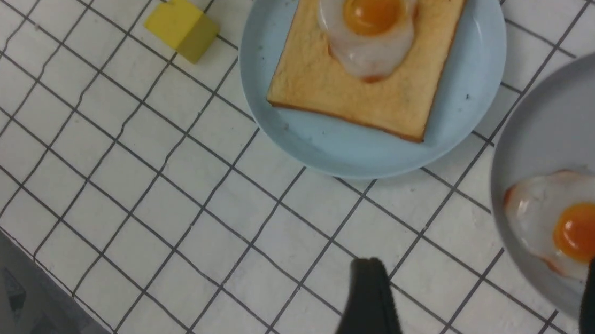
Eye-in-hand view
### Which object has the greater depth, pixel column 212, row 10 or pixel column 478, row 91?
Checking pixel column 212, row 10 against pixel column 478, row 91, the farther from the camera turns out to be pixel column 212, row 10.

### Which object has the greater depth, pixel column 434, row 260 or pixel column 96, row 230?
Checking pixel column 434, row 260 against pixel column 96, row 230, the farther from the camera turns out to be pixel column 96, row 230.

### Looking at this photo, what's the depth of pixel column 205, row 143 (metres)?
The distance from the camera to pixel column 205, row 143 comes out to 0.389m.

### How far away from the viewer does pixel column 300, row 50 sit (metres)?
The picture puts pixel column 300, row 50 at a depth of 0.364m.

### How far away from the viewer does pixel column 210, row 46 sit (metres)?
The distance from the camera to pixel column 210, row 46 is 0.401m.

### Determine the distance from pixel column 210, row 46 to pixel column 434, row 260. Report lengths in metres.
A string stretched from pixel column 210, row 46 to pixel column 434, row 260 would measure 0.243m.

